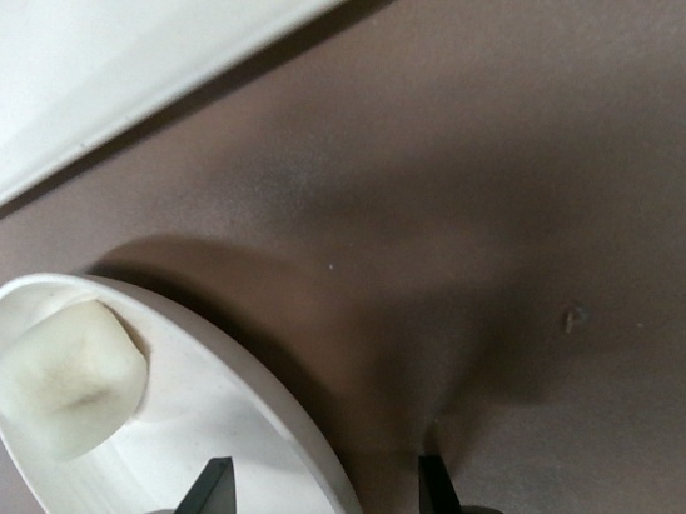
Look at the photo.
Query: Give the lateral move that would center the gripper on the bun located at (66, 380). In m, please. Roughly is fine.
Result: 0.10 to the left
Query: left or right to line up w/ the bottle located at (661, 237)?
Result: No bottle in this image
